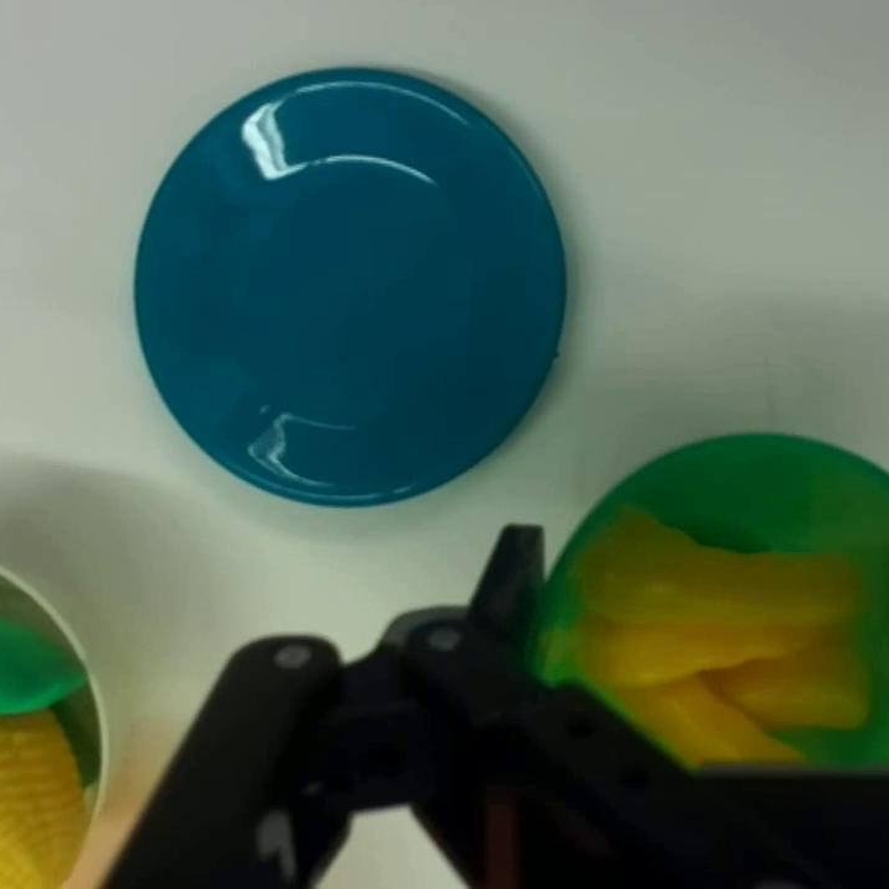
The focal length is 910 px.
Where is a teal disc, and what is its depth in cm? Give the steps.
Position in the image: (348, 284)
Endpoints: (350, 68), (350, 506)
Size in the image = 506 - 68 = 438 px
True size ~ 9.9 cm
Depth = focal length * true size / size in the image = 910 * 9.9 / 438 = 20.6 cm
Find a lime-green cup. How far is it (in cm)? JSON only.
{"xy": [768, 474], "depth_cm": 15.1}
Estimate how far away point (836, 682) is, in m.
0.156
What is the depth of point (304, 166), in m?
0.207
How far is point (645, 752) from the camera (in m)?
0.091
